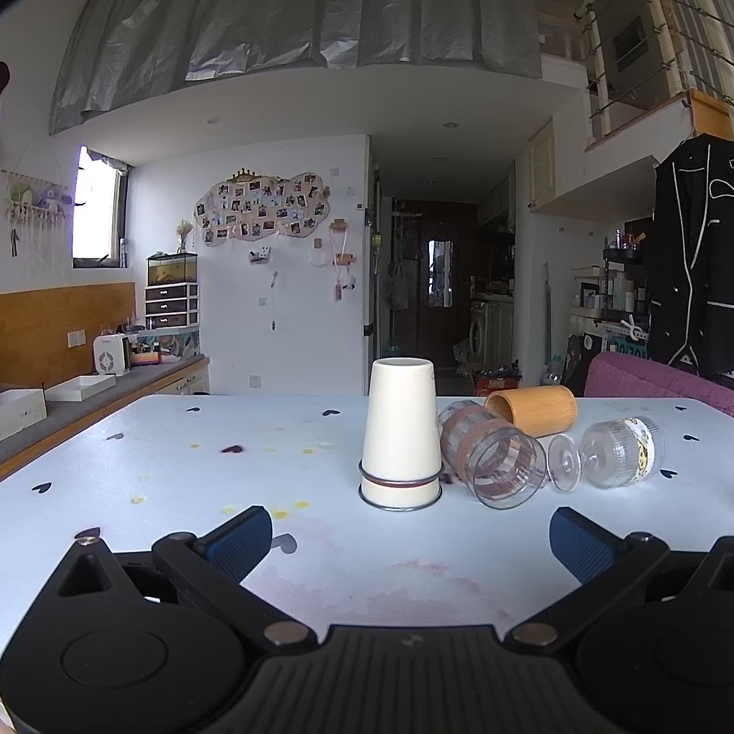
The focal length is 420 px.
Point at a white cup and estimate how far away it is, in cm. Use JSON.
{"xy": [400, 437], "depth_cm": 37.0}
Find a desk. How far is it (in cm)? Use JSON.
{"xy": [130, 473], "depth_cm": 41.3}
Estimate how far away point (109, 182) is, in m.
1.97
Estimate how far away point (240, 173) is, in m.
2.25
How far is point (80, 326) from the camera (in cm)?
182.7
